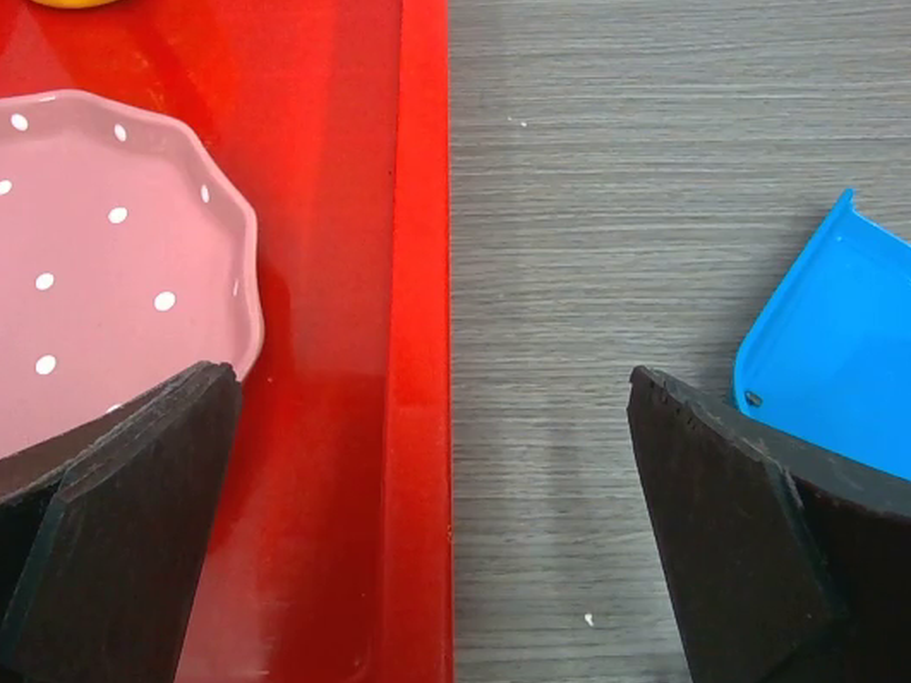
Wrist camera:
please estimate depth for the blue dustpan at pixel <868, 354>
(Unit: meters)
The depth is 0.22 metres.
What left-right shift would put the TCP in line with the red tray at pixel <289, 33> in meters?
Roughly 0.07 metres to the left for the red tray at pixel <289, 33>.
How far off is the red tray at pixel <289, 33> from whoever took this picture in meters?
Its depth is about 0.31 metres.
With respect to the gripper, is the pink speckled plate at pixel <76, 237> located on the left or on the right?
Easy: left.
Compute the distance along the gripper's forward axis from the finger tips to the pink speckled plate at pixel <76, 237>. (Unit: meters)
That'd be 0.09 metres.
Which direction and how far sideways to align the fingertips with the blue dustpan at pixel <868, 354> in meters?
Something like 0.14 metres to the right.
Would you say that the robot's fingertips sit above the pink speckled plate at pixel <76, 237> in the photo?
No.
